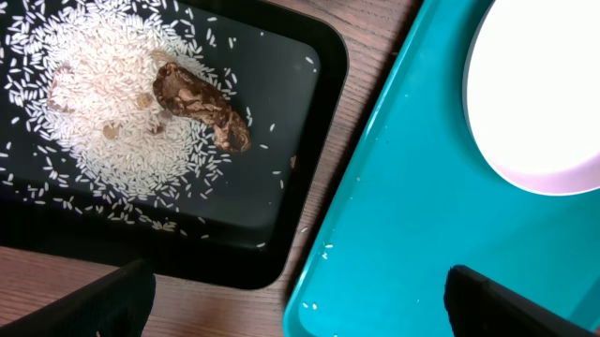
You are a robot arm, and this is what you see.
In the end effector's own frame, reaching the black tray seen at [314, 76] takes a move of 0.4 inches to the right, 1.4 inches up and 6.0 inches forward.
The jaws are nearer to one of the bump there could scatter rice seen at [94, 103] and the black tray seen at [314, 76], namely the black tray.
